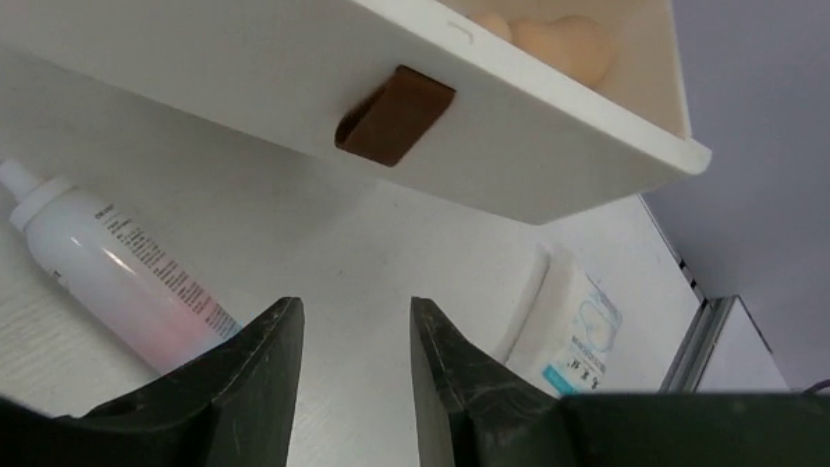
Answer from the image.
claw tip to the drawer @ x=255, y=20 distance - 7.9cm
